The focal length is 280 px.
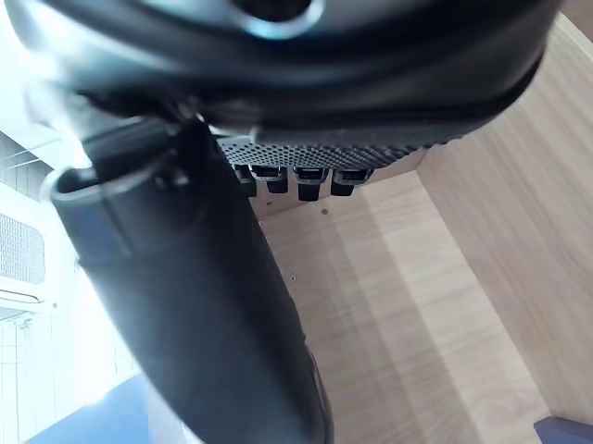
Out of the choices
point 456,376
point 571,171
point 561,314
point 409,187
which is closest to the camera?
point 571,171

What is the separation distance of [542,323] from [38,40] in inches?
17.02

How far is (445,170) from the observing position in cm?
39.8

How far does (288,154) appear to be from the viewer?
72 mm

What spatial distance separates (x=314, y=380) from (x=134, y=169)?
0.067 metres

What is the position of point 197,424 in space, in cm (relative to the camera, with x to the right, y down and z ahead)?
(-2.3, 4.4, 6.1)

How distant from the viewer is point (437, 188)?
426 millimetres

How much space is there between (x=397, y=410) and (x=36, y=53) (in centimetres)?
42.0

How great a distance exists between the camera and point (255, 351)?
0.199 feet

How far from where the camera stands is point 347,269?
0.404 metres

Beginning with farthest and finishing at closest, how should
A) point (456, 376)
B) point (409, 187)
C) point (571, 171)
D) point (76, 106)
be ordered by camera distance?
point (409, 187), point (456, 376), point (571, 171), point (76, 106)

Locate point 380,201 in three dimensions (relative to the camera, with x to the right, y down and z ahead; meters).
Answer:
(0.125, -0.037, 0.447)

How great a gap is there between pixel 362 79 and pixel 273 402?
0.070m

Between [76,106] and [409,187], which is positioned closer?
[76,106]

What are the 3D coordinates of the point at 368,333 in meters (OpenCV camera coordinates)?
(0.088, 0.146, 0.373)

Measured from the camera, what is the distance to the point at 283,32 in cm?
4.1

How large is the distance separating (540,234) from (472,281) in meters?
0.135

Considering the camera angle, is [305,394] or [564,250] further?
[564,250]

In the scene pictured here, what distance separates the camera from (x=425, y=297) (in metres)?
0.392

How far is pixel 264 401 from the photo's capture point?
0.064 meters

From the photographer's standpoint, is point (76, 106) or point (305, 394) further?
point (305, 394)

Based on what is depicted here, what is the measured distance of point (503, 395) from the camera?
0.342 metres

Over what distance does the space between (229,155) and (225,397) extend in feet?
0.184
